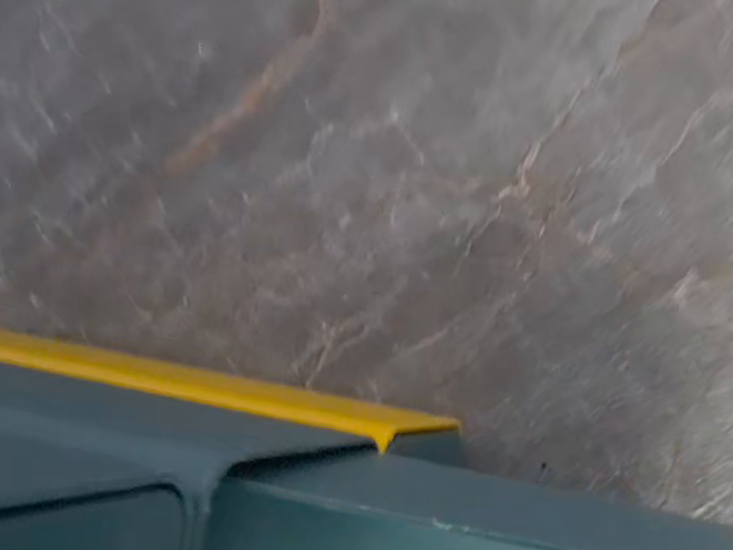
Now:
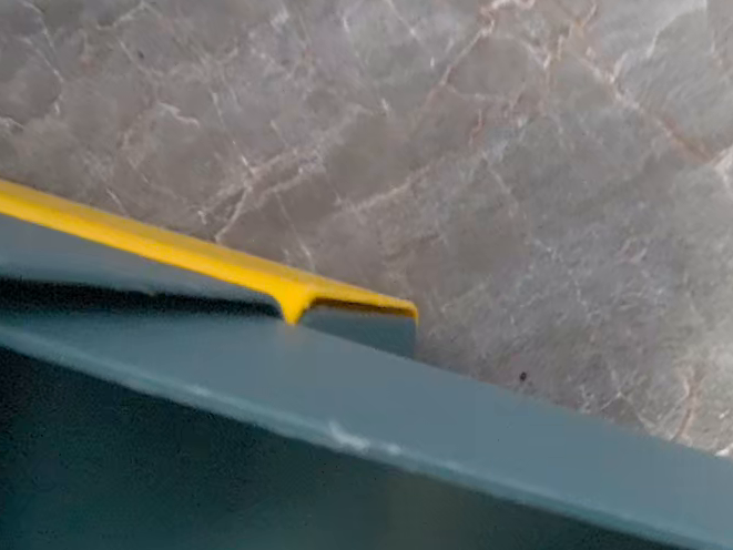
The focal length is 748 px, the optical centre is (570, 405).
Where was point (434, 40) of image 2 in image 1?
[458, 225]
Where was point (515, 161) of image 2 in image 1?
[523, 305]
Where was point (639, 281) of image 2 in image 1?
[625, 385]
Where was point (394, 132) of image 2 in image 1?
[433, 293]
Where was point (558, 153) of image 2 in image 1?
[555, 297]
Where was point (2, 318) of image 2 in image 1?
[260, 481]
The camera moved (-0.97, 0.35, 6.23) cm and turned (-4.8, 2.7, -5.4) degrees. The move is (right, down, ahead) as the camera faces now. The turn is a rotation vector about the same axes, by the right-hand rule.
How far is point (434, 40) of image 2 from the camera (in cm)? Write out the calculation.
Match in image 1: (458, 225)
Lens distortion: small, but non-square pixels can throw off triangulation
Depth ≈ 19.8 cm
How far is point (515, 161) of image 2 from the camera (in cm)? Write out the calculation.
Match in image 1: (523, 305)
Lens distortion: small, but non-square pixels can throw off triangulation
Depth ≈ 19.9 cm
